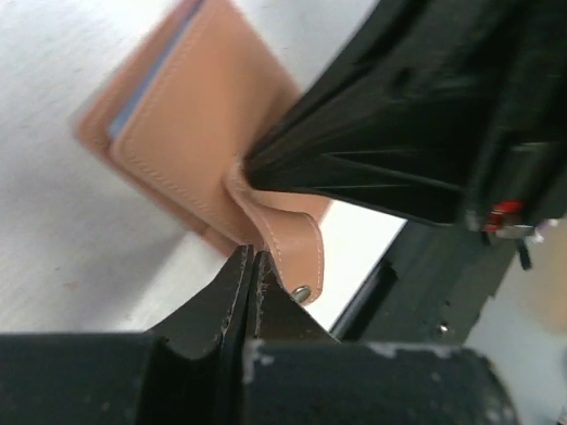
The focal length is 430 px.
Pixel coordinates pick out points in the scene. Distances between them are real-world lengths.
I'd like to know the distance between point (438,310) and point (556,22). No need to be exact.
~278 mm
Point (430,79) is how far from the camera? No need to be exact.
~98 mm
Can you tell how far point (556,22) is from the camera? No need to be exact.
~79 mm
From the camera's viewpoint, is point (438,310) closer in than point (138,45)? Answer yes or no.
no
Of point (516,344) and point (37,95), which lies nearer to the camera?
point (37,95)
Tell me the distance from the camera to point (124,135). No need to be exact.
~136 mm
